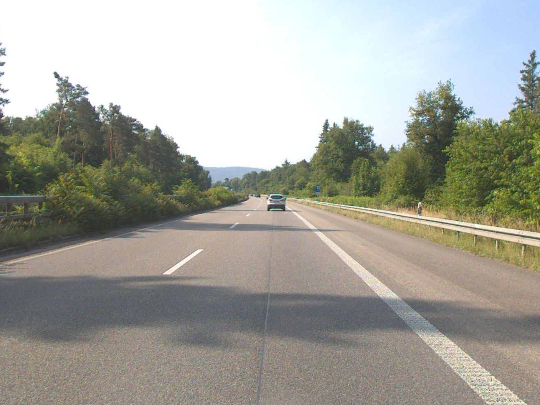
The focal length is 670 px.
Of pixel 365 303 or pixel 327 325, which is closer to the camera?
pixel 327 325

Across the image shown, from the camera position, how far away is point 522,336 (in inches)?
286

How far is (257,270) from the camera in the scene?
13426 millimetres

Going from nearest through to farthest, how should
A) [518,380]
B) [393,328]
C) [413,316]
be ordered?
1. [518,380]
2. [393,328]
3. [413,316]

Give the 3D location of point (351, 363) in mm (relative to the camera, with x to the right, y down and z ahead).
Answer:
(742, 1397, 6068)

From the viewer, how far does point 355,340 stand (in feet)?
23.1

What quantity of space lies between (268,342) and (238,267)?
7168 millimetres

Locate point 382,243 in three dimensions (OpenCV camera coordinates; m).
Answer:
(3.61, 1.24, 21.29)

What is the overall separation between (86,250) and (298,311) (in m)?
10.2

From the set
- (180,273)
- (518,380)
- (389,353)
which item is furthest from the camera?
(180,273)

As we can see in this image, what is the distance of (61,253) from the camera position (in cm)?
1677

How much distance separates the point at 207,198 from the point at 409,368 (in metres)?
65.3

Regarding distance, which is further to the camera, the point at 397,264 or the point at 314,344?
the point at 397,264

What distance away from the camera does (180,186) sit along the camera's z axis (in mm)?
56858

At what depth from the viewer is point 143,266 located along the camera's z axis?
1385 cm

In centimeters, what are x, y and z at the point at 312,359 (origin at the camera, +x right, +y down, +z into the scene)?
(40, 139, 620)

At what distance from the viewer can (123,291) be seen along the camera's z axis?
33.7ft

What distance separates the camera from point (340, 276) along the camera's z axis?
492 inches

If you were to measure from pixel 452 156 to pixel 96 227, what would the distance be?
1558 cm

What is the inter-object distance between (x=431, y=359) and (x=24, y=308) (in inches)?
209

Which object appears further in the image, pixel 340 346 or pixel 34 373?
pixel 340 346

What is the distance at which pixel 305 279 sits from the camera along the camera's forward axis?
12.0m

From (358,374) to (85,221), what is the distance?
63.4 feet
